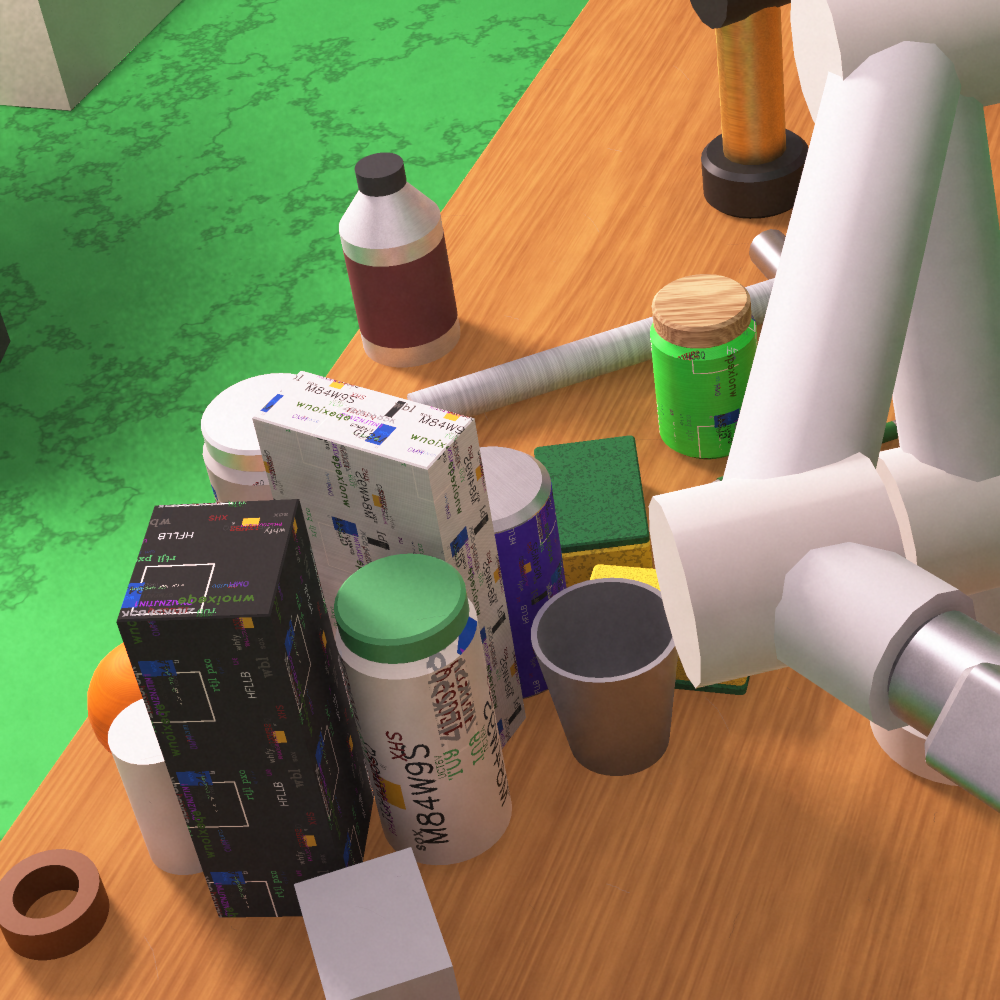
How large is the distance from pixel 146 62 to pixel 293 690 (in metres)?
2.480

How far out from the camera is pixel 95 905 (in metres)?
0.932

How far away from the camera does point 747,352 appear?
1107 millimetres

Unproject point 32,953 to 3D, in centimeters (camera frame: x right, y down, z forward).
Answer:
(-21.9, 21.3, 92.7)

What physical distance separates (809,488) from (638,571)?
1.109 feet

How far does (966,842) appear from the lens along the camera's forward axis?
0.914m

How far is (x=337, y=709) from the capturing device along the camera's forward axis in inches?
35.89

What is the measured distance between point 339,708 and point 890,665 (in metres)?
0.326

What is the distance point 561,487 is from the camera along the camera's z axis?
109.2 centimetres

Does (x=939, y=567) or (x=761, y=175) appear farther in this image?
(x=761, y=175)

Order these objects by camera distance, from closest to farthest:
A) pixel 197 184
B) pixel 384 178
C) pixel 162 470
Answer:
pixel 384 178
pixel 162 470
pixel 197 184

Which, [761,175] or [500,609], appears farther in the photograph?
[761,175]

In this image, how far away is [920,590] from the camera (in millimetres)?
668

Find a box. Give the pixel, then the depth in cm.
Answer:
(247, 699), 83.5 cm

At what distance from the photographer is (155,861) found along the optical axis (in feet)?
3.159

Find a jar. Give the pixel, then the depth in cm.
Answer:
(423, 707), 86.8 cm

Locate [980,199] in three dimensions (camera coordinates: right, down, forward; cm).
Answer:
(20.1, -12.6, 82.9)

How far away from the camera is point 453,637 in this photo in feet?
2.816

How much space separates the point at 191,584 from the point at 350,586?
0.082m
